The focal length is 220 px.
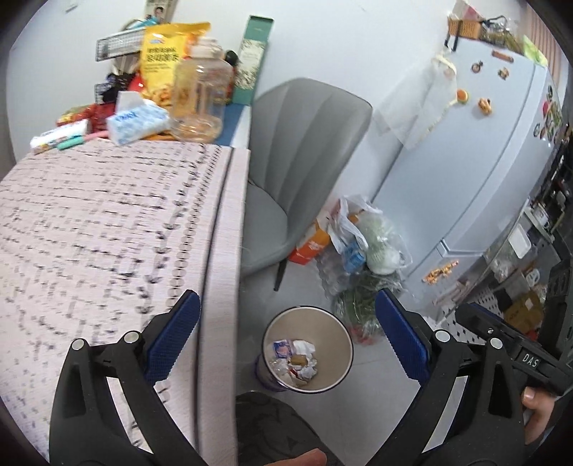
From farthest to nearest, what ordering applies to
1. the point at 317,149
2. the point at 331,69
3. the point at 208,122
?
1. the point at 331,69
2. the point at 317,149
3. the point at 208,122

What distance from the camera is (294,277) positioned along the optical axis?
1146mm

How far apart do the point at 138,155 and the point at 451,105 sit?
0.973 meters

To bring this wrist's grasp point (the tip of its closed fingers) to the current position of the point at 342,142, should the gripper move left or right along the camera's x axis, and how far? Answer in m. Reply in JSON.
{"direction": "right", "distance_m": 0.143}

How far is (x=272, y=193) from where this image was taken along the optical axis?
33.36 inches

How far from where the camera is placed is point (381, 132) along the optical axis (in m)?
0.888

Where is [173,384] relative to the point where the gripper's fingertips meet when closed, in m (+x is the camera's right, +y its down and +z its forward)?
(-0.095, 0.095, 0.003)

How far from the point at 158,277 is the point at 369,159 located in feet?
3.448

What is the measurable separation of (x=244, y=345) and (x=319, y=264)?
0.602 meters

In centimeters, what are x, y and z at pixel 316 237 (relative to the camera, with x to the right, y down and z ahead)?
(14.9, 3.9, 106.7)

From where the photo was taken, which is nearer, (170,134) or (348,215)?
(170,134)

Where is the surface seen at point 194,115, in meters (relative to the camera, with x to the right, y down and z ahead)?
(-0.191, -0.236, 0.385)

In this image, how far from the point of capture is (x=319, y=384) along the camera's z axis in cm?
51.0

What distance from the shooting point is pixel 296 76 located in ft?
2.331

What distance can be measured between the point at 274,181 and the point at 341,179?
42.3 cm

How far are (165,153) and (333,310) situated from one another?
0.970 meters

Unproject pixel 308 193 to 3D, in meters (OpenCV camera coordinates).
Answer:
(0.065, -0.106, 0.629)

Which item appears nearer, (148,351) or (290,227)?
(148,351)

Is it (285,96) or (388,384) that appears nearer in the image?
(285,96)

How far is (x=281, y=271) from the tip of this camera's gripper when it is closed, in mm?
834

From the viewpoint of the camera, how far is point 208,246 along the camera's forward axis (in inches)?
9.75

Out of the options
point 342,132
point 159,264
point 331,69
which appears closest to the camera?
point 159,264

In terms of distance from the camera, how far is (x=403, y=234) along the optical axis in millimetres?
916

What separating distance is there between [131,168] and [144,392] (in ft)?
1.260

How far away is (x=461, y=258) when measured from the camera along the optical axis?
756 millimetres

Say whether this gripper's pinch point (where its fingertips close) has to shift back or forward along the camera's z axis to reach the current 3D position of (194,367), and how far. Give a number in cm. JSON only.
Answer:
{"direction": "forward", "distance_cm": 2.1}

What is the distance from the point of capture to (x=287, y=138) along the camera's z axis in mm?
732
